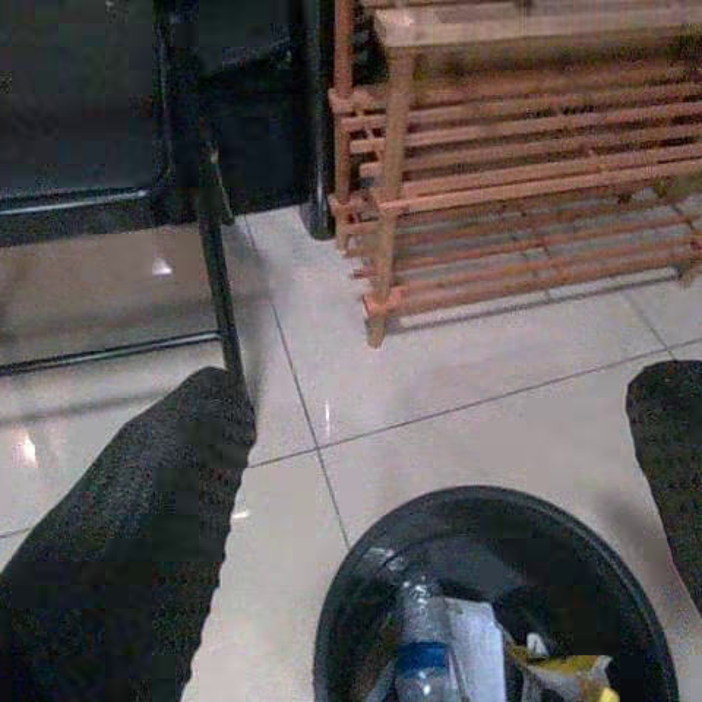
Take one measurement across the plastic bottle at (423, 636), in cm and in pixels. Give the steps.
Physical span ≈ 4.6 cm
Edges: (401, 636), (449, 636)
Span in pixels = 449 - 401 = 48 px
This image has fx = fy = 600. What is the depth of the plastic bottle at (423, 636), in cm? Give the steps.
Distance = focal length * physical span / span in pixels = 600 * 4.6 / 48 = 57.5 cm
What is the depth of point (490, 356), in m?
0.877
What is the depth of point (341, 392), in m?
0.826
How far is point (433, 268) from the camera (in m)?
0.944
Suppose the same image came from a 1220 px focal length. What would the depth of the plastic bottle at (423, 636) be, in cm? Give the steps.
Distance = focal length * physical span / span in pixels = 1220 * 4.6 / 48 = 116.9 cm
